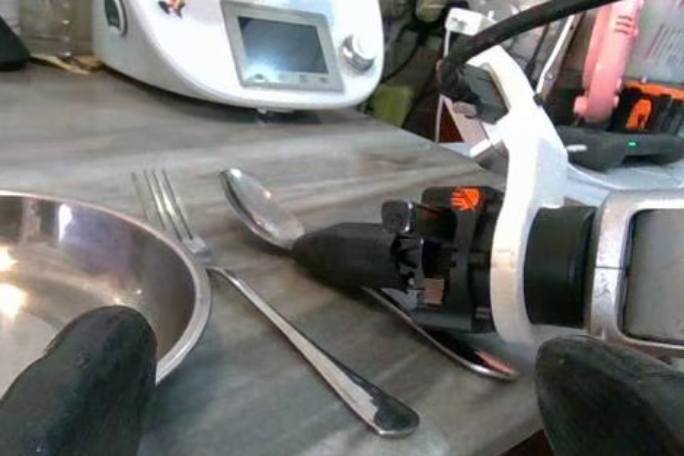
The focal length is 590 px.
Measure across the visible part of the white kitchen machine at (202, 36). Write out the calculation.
True span ≈ 28.5 cm
Edge pixels: (93, 36), (382, 36)
Span in the image = 382 - 93 = 289 px
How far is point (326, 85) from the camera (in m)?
0.553
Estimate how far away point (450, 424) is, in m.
0.207
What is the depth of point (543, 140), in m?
0.206
